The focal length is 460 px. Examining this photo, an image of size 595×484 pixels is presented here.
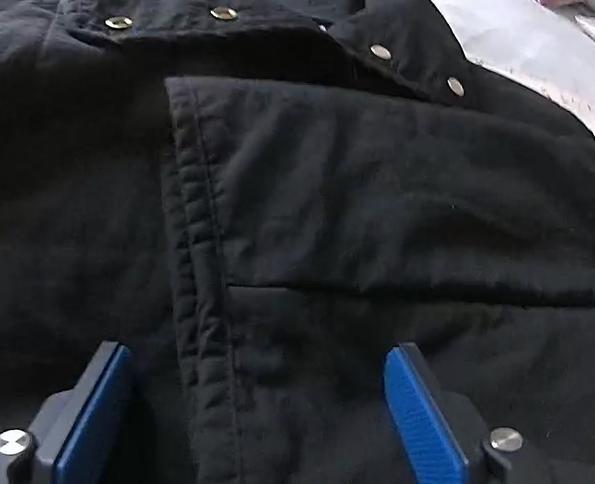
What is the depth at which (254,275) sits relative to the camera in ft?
0.403

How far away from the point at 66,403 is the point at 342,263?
0.085 meters

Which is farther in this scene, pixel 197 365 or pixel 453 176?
pixel 453 176

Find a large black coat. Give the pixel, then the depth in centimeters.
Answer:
(349,216), 14.4 centimeters

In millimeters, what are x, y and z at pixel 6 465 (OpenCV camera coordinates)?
(-49, 38, 59)

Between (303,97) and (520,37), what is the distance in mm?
638

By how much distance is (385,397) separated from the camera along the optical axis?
12.0 cm

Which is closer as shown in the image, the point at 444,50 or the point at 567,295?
the point at 567,295

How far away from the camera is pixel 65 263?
0.390 ft

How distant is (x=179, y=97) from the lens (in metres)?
0.144

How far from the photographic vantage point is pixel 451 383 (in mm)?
131

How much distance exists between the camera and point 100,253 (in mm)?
125

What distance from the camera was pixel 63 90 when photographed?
5.42 inches

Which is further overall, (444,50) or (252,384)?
(444,50)

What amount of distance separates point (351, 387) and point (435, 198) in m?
0.076

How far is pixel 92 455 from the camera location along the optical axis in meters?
0.077

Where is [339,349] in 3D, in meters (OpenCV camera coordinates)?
(0.012, 0.030, 0.123)

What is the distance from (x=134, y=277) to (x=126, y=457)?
0.170 feet
